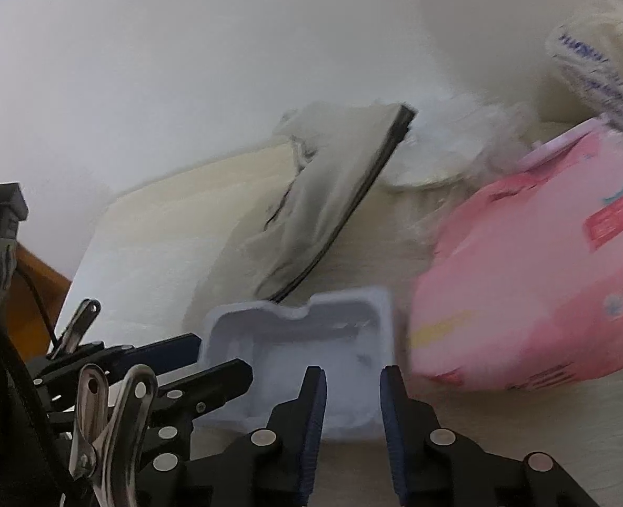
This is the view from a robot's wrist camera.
(1) Give an estimate of the distance between the point at x=534, y=54 and the point at x=169, y=198.
Options: 79.4 cm | 39.0 cm
Solution: 39.0 cm
(2) Give an estimate of the distance between the point at x=434, y=469 and the point at x=453, y=200.
Options: 2.4 cm | 17.6 cm | 9.1 cm | 4.7 cm
Solution: 17.6 cm
(3) Give an estimate of the distance between the point at x=538, y=424 and the point at x=192, y=184.
Options: 17.8 cm | 79.9 cm | 169.1 cm | 37.7 cm
Solution: 37.7 cm
(4) quick q: the point at x=534, y=54 under 10 cm from the cam?
Options: Yes | No
Solution: No
(5) Depth of the point at x=453, y=200 from the viewer?
Options: 38.0 cm | 19.9 cm
Solution: 19.9 cm
